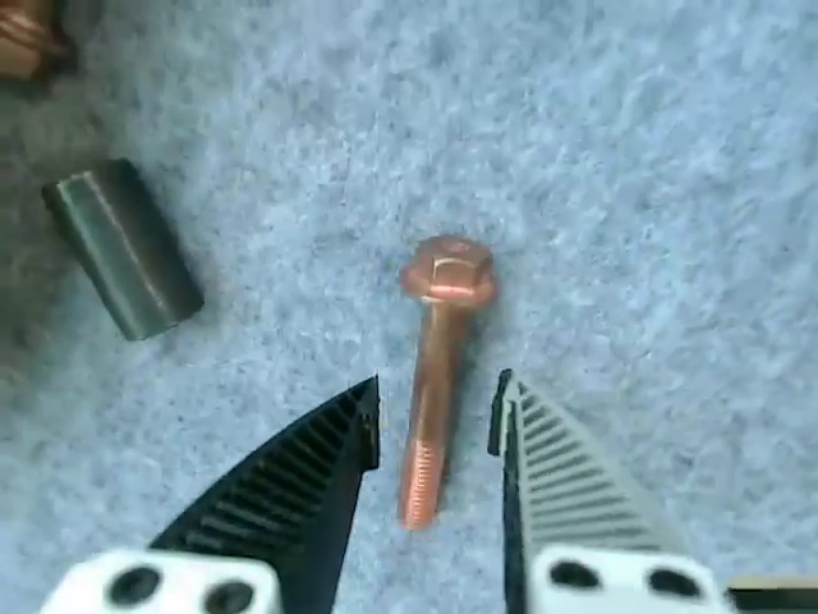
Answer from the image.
estimated width of the loose black sleeve	0.018 m
object length the loose black sleeve	0.034 m
camera-to-copper bolt distance	0.125 m
